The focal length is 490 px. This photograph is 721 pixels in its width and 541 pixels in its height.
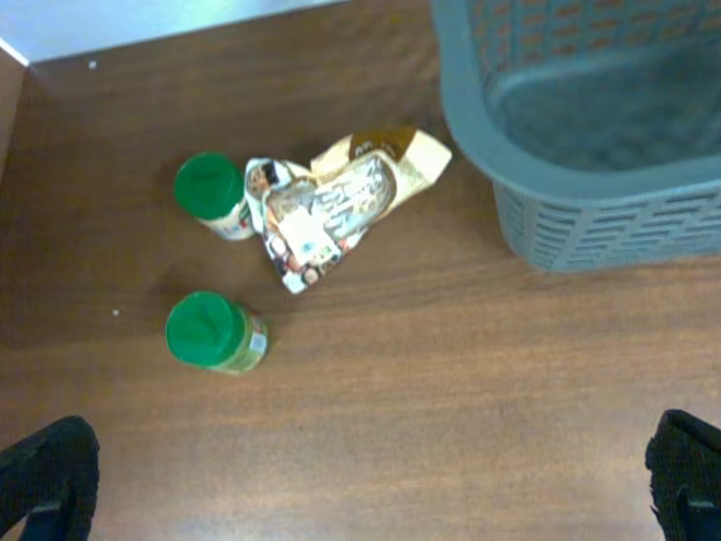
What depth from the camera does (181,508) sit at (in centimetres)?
49.5

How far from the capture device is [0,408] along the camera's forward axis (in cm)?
57.9

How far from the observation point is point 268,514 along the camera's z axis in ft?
1.547

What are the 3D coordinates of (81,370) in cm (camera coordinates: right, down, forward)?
(-30.9, 11.2, 56.9)

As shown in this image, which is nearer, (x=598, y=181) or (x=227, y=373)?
(x=598, y=181)

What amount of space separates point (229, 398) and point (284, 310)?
0.106m

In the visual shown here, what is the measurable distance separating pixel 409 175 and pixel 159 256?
0.305 meters

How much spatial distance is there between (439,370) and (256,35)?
49.9 centimetres

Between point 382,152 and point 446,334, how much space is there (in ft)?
0.648

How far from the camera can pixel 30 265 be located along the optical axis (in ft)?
2.070

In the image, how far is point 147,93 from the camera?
0.673 metres

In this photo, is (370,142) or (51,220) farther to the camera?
(51,220)

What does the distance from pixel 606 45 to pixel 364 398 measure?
1.436 feet

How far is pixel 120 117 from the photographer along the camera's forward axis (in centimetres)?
67.0

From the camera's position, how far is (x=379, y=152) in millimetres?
505

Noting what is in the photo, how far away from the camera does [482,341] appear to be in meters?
0.467

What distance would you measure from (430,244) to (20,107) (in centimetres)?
62.2

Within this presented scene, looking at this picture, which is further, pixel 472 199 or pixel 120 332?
pixel 120 332

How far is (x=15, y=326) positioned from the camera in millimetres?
608

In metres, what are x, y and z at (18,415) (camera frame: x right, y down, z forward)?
(-0.378, 0.161, 0.571)

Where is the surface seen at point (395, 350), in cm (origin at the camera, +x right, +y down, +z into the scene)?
(3.6, 8.0, 48.6)

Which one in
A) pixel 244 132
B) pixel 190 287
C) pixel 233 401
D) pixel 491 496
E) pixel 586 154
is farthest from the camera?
pixel 244 132

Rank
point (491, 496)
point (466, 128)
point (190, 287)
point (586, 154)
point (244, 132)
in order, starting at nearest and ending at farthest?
point (466, 128) → point (491, 496) → point (586, 154) → point (190, 287) → point (244, 132)
